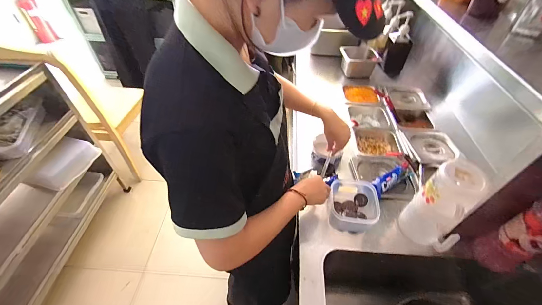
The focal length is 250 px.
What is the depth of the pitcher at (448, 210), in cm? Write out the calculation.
Edge pixels: (470, 162), (415, 243)
True size ≈ 23.6 cm
Apparent size = √((470 − 415)² + (243 − 162)²) = 98 px
Distance from the camera = focal length × true size ÷ apparent size = 250 × 23.6 ÷ 98 = 60.2 cm
